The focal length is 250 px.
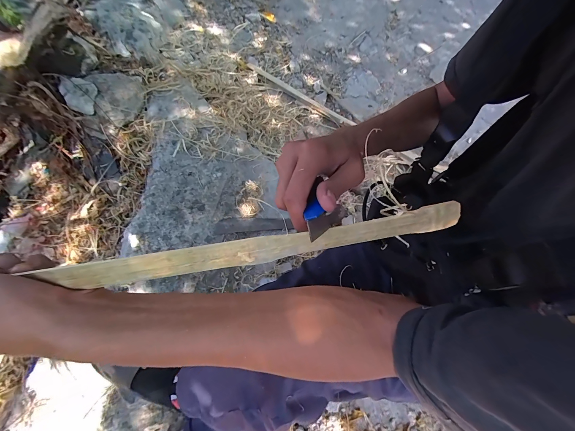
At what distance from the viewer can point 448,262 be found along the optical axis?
307mm

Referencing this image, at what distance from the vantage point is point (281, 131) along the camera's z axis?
1005 millimetres

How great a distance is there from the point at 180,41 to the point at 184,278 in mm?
1094

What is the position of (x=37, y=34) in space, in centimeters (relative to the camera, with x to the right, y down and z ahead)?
(-63.2, -45.8, 64.0)

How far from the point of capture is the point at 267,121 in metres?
1.005

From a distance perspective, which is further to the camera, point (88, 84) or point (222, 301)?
point (88, 84)

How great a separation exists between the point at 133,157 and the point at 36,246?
0.451 meters

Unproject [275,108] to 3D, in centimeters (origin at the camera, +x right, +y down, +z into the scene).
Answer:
(-5.0, -44.6, 105.4)

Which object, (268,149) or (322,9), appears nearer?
(268,149)

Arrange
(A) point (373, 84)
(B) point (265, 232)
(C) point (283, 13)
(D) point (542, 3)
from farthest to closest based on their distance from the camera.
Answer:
(C) point (283, 13), (A) point (373, 84), (B) point (265, 232), (D) point (542, 3)

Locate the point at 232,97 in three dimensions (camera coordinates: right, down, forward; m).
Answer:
(-0.217, -0.468, 1.004)

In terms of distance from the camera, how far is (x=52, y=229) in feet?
2.976

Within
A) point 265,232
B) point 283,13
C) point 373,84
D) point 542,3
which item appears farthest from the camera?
point 283,13

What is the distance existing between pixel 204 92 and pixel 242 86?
194 mm

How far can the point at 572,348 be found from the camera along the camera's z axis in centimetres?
15.4

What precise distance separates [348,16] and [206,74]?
3.157ft

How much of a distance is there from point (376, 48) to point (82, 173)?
1489 mm

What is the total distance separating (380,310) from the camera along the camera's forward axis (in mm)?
236

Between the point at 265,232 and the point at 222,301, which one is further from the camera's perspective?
the point at 265,232

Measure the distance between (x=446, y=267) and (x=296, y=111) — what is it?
0.913 meters

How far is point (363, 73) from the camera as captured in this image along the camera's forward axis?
1.229 m

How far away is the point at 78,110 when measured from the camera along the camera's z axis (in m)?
0.892

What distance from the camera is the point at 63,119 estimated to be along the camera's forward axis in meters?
0.874
